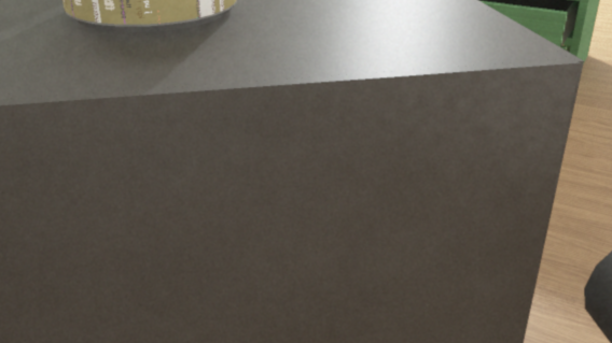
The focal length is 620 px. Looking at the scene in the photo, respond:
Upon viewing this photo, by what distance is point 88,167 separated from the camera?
0.226 meters

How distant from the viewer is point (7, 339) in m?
0.257

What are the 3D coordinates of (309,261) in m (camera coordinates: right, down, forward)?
(0.002, 0.038, 0.268)

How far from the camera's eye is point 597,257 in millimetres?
825

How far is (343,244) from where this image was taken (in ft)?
0.875

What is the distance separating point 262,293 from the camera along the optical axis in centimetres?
27.1

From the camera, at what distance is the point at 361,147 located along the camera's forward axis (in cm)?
24.5

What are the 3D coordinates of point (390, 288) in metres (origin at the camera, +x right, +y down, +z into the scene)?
(0.038, 0.053, 0.284)

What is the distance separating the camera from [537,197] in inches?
10.81

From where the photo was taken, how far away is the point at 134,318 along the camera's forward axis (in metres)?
0.264

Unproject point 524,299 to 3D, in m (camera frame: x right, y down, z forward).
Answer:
(0.105, 0.062, 0.305)

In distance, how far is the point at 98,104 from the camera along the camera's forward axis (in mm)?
215
